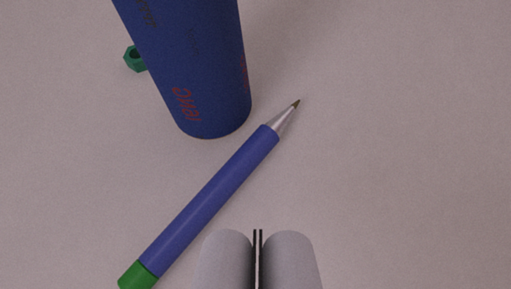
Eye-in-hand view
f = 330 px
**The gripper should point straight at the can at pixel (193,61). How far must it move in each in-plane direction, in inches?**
Left 1.2 inches / up 1.9 inches

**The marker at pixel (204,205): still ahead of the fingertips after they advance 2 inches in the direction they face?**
Yep

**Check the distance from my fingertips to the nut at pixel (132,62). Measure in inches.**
Around 7.7 inches

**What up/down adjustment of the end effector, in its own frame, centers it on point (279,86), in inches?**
Up 1.0 inches

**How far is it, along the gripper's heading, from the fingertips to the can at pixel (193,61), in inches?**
Around 3.0 inches

